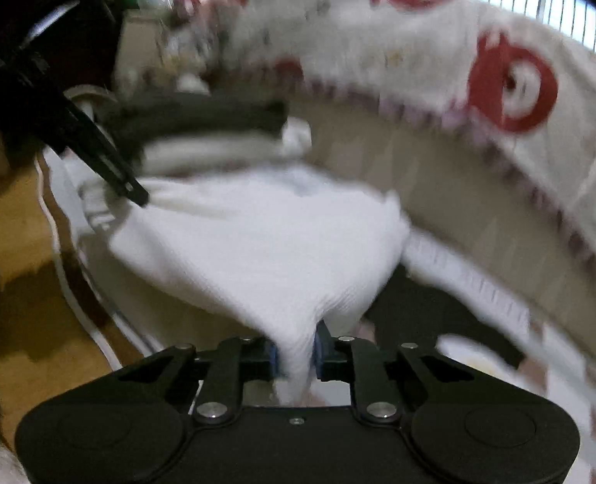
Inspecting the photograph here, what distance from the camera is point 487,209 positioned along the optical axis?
0.45m

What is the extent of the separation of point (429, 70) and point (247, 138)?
391mm

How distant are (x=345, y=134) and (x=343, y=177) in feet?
0.33

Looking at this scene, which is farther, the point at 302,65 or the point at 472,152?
the point at 302,65

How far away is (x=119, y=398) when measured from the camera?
51 mm

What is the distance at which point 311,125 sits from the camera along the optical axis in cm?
67.3

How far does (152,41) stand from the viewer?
2.366 ft

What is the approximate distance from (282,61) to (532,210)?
2.264ft

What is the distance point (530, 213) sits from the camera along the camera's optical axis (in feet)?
1.29

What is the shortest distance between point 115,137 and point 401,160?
0.53m

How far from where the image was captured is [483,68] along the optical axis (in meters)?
0.38

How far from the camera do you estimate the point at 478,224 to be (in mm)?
472

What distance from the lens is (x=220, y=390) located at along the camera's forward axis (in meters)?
0.06

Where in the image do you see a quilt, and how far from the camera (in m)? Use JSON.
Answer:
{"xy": [454, 82], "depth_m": 0.424}

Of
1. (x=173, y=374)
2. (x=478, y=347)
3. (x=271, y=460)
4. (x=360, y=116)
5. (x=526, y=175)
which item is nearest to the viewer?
(x=271, y=460)

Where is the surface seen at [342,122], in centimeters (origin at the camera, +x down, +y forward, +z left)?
(-27.9, 62.0, -10.2)

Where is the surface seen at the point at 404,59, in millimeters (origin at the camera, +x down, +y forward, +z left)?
(-381, 474, -219)

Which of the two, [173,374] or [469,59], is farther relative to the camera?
[469,59]
